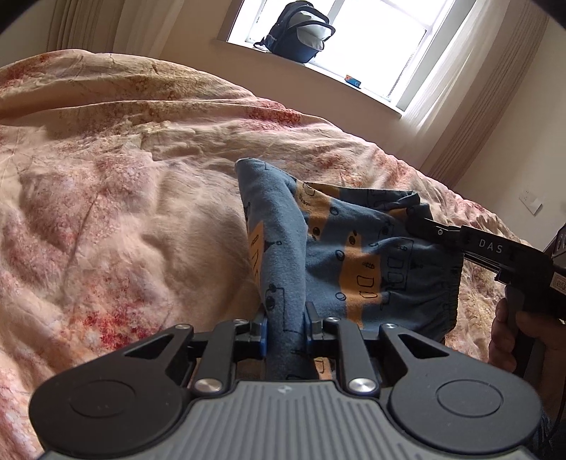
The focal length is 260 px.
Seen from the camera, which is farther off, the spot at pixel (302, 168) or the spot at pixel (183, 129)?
spot at pixel (302, 168)
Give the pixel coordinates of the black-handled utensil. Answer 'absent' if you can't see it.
absent
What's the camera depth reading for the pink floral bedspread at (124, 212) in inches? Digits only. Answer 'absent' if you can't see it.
8.0
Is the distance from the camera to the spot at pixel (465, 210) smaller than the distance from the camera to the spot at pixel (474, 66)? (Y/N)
Y
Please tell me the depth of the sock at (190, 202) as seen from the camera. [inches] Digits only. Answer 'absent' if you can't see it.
absent
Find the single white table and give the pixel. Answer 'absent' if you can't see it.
absent
